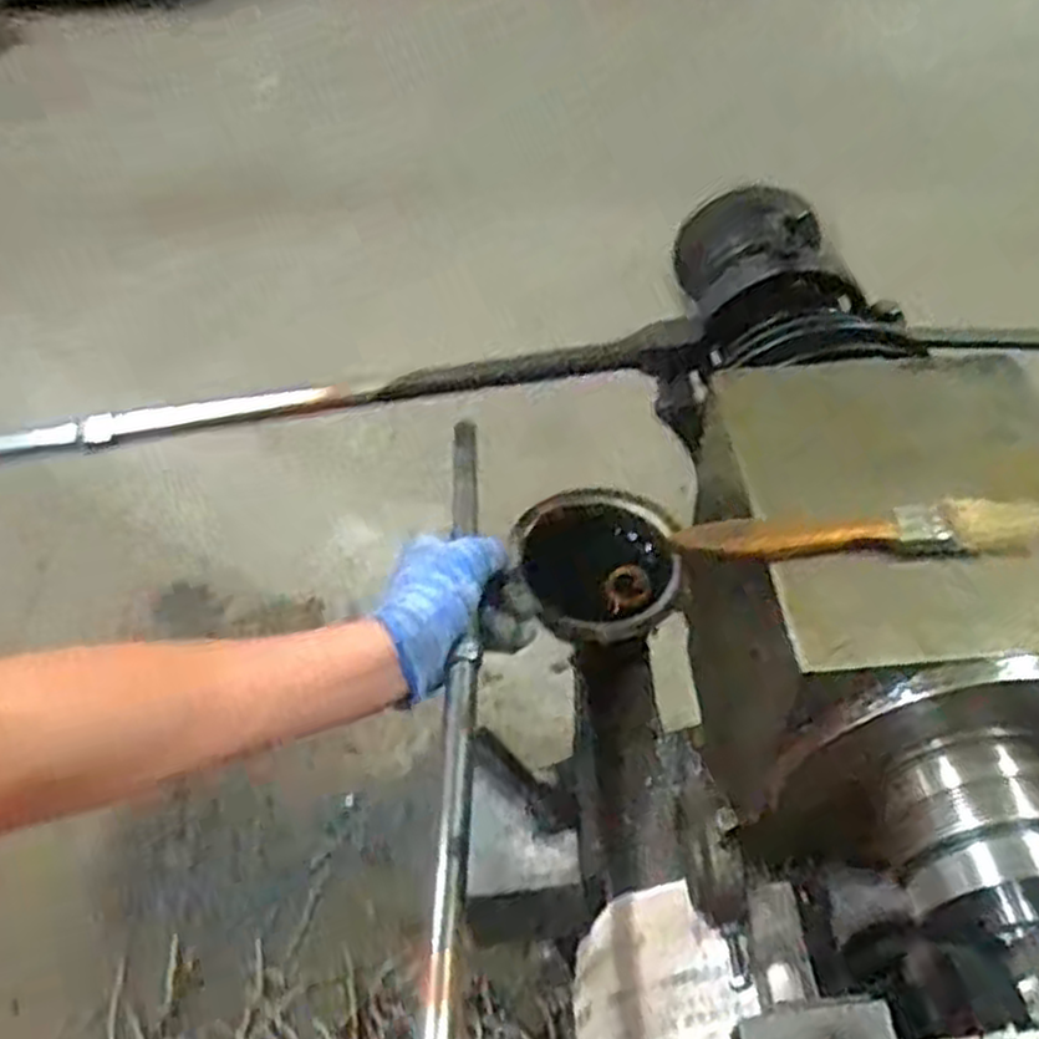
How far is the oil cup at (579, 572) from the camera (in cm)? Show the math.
Edges: (515, 566), (681, 567)
Real span ≈ 12.2 cm
Span in the image = √((681 − 515)² + (567 − 566)²) = 166 px
Focal length ≈ 950 px
Depth = focal length × real span ÷ span in the image = 950 × 12.2 ÷ 166 = 69.8 cm
